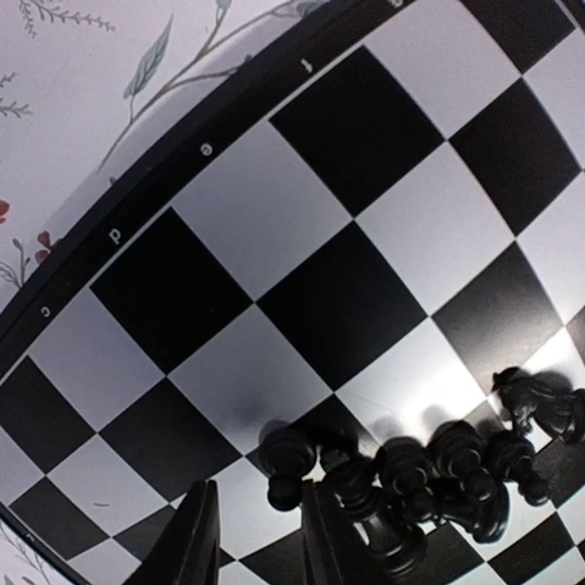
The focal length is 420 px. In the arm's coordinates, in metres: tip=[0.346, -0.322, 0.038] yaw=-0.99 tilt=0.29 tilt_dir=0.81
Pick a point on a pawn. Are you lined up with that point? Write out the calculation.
Pawn: at (511, 454)
Spot straight below the gripper: (263, 474)
Offset right in the image ≈ 0.072 m
Offset up in the image ≈ 0.003 m
Image right, in the arm's axes = (cos(yaw), sin(yaw)) = (cos(-0.99), sin(-0.99)) = (0.549, -0.836)
Image up, in the arm's axes = (-sin(yaw), cos(yaw)) = (0.836, 0.549)
Move = offset right · image right + offset up · image up = 0.072 · (0.549, -0.836) + 0.003 · (0.836, 0.549) = (0.042, -0.059) m
Goal = tip + move = (0.346, -0.322) + (0.042, -0.059) = (0.388, -0.381) m
Distance to move = √(0.042² + (-0.059)²) = 0.072 m
Lined up (within 0.02 m)? 0.072 ≥ 0.02, so no
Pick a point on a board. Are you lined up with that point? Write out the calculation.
Board: at (402, 213)
Spot straight below the gripper: (263, 474)
Offset right in the image ≈ 0.033 m
Offset up in the image ≈ 0.069 m
Image right, in the arm's axes = (cos(yaw), sin(yaw)) = (cos(-0.99), sin(-0.99)) = (0.549, -0.836)
Image up, in the arm's axes = (-sin(yaw), cos(yaw)) = (0.836, 0.549)
Move = offset right · image right + offset up · image up = 0.033 · (0.549, -0.836) + 0.069 · (0.836, 0.549) = (0.076, 0.010) m
Goal = tip + move = (0.346, -0.322) + (0.076, 0.010) = (0.422, -0.312) m
Distance to move = √(0.076² + 0.010²) = 0.077 m
Lined up (within 0.02 m)? 0.077 ≥ 0.02, so no
